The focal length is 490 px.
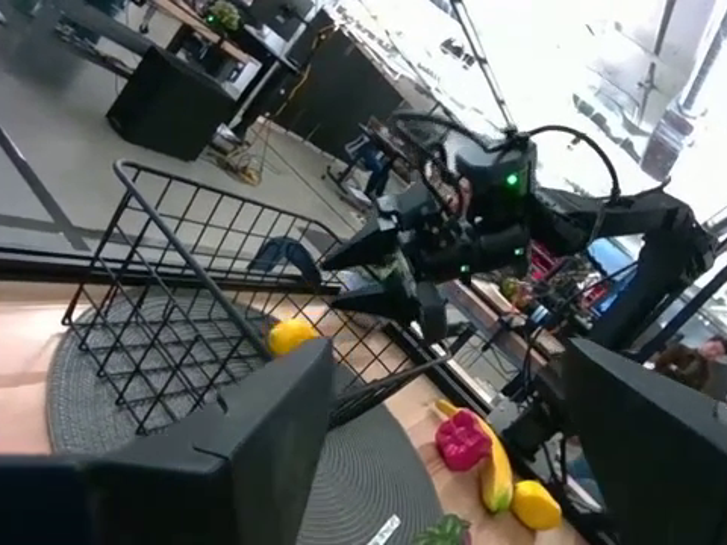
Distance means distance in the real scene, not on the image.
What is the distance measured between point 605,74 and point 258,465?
516.1cm

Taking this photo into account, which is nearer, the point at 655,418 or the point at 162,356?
the point at 655,418

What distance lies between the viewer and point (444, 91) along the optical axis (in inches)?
190.14

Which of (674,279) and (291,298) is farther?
(291,298)

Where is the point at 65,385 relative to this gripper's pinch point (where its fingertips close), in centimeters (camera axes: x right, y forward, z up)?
(-21.1, 22.5, -5.3)

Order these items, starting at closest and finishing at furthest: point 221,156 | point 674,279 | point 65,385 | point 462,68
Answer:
point 65,385
point 674,279
point 221,156
point 462,68

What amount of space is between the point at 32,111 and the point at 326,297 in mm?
2649

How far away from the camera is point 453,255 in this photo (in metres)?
0.481

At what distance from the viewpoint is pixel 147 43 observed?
10.927 feet

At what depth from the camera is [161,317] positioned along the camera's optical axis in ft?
1.499

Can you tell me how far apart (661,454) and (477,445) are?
557 millimetres

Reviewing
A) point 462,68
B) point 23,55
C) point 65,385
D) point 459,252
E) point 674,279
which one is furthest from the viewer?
point 462,68

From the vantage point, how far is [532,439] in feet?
2.355

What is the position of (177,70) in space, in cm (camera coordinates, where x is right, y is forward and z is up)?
(-112.5, 313.1, 124.0)

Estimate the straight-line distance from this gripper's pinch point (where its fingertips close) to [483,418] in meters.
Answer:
0.698

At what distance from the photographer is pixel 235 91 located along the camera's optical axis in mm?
3964

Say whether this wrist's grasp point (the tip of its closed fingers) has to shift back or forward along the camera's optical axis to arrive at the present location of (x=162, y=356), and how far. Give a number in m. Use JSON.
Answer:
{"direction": "forward", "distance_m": 0.302}

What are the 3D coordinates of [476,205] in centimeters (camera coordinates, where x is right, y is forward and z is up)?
(10.8, 45.8, 6.4)

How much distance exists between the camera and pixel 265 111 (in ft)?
14.405

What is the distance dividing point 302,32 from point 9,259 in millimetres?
4523

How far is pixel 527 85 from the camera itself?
4.585m

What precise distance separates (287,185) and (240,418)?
475.8cm

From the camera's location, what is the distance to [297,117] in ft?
16.495

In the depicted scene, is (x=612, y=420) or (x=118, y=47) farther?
(x=118, y=47)

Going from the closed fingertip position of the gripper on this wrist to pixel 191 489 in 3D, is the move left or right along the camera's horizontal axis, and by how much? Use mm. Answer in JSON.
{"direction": "left", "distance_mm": 39}

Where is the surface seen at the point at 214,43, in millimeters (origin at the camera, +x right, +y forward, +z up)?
(-1047, 3607, 1632)

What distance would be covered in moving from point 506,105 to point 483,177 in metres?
4.655
